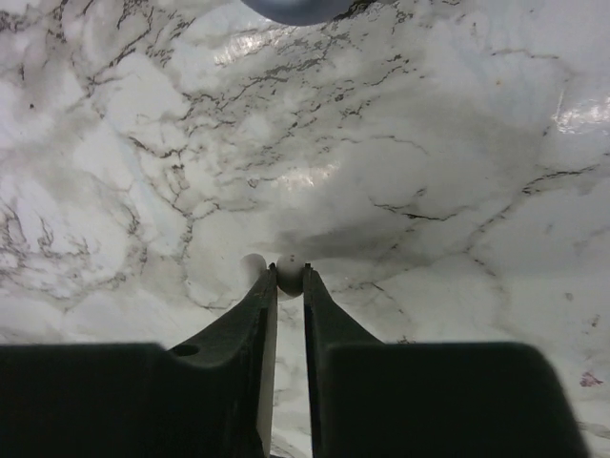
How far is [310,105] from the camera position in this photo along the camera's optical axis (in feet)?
0.42

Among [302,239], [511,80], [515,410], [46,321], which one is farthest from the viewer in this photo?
[46,321]

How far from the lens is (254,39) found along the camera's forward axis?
0.405ft

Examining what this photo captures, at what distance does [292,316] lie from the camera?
0.622 feet

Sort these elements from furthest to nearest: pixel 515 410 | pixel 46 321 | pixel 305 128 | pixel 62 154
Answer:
pixel 46 321 → pixel 62 154 → pixel 305 128 → pixel 515 410

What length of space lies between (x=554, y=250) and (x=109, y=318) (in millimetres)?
267

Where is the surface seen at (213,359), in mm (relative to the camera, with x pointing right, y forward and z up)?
(-17, 68, -23)

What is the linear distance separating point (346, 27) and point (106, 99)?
4.29 inches

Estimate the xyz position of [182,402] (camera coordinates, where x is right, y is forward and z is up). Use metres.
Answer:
(-0.015, 0.045, -0.021)

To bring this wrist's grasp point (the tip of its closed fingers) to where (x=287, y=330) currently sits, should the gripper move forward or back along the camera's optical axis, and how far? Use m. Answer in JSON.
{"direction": "forward", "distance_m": 0.048}

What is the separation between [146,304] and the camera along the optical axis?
23.3 centimetres

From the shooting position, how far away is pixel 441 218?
13.3 cm

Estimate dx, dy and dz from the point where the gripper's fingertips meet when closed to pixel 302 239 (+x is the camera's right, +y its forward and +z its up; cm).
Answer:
(0.4, 1.2, 1.6)

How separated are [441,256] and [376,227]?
27 millimetres

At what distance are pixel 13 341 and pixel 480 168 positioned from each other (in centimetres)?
42.8

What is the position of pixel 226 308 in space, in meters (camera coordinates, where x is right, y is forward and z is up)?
(-0.045, 0.206, -0.043)

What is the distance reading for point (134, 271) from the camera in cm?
21.9

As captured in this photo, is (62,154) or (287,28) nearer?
(287,28)

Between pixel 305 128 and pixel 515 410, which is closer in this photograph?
pixel 515 410

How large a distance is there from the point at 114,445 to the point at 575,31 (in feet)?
0.41

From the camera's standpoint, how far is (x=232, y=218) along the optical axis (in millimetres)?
169

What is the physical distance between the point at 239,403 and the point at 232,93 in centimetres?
11.0

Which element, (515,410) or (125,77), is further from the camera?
(125,77)

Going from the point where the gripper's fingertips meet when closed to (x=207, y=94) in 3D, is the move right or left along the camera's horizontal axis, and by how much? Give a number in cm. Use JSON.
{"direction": "left", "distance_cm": 3.2}

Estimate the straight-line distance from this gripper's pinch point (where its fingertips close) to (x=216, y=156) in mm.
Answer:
59

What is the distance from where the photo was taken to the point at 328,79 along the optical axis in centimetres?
12.2

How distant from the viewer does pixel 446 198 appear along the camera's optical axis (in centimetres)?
12.9
